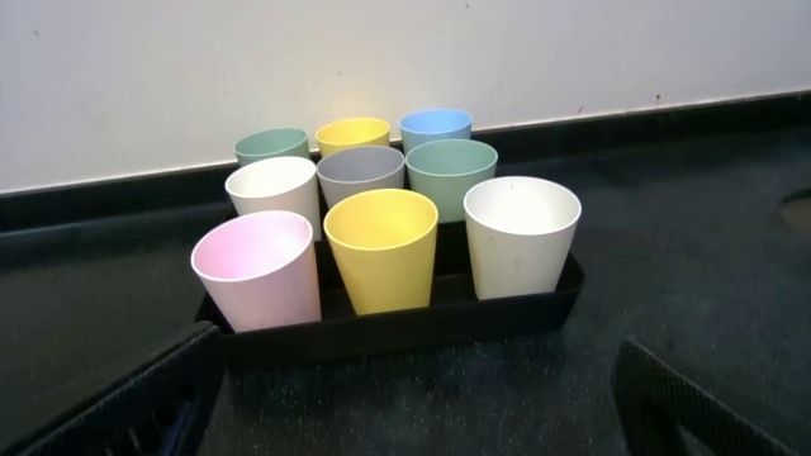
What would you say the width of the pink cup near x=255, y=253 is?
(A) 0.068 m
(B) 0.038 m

(A)

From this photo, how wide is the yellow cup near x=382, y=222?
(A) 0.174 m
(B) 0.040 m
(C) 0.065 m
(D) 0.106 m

(C)

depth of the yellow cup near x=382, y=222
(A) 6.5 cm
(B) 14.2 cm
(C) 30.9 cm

(C)

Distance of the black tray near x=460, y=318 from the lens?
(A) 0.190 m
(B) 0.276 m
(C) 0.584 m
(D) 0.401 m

(B)

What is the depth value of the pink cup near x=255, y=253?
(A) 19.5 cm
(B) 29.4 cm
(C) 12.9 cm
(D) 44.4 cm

(B)

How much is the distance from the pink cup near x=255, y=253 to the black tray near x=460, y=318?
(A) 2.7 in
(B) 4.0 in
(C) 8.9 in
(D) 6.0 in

(D)

